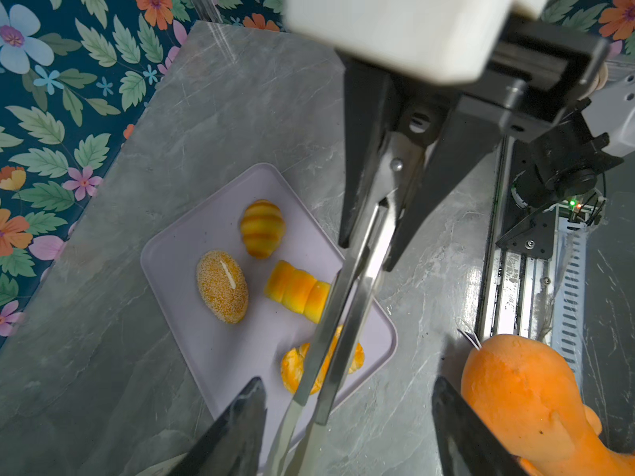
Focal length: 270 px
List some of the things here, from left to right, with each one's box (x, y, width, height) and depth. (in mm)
1. light purple tray: [141, 163, 256, 305]; 394 mm
2. yellow bread roll: [196, 250, 52, 74]; 377 mm
3. yellow bread roll: [240, 200, 46, 59]; 404 mm
4. yellow bread roll: [264, 260, 31, 43]; 349 mm
5. orange croissant: [264, 260, 67, 64]; 344 mm
6. yellow bread roll: [281, 326, 84, 68]; 345 mm
7. yellow bread roll: [282, 269, 34, 45]; 347 mm
8. yellow bread roll: [303, 281, 28, 43]; 340 mm

